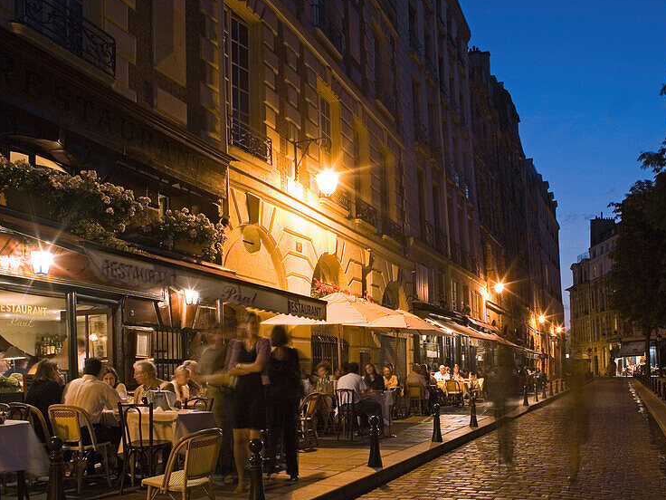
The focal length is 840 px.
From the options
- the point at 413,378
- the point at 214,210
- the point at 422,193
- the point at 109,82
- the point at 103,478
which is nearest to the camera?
the point at 103,478

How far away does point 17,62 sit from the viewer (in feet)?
34.4

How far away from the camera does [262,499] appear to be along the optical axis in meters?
7.40

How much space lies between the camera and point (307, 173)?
19761 millimetres

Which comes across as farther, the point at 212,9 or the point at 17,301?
the point at 212,9

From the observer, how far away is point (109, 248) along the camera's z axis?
10.2 m

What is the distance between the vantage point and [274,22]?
1854cm

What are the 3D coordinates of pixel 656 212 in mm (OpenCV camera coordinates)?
(9047, -1049, 23095)

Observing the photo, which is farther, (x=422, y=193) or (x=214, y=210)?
(x=422, y=193)

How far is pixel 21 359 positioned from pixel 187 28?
6.68 meters

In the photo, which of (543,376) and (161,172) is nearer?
(161,172)

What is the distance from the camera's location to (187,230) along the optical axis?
13.6 m

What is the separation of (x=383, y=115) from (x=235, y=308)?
1237 cm

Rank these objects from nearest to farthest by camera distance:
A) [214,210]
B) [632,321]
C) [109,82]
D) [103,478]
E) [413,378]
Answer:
[103,478], [109,82], [214,210], [413,378], [632,321]

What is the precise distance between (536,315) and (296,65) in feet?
174

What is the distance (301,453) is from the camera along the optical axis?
1245 cm

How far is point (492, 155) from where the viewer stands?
5040 centimetres

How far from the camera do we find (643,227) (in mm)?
35026

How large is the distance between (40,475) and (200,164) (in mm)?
6681

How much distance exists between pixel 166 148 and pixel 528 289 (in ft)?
178

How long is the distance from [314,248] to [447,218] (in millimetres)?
16820

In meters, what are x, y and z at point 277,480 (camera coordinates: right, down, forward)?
(-0.62, 2.58, 9.53)

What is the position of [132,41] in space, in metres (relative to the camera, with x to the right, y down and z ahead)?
(-3.11, -3.24, 13.24)
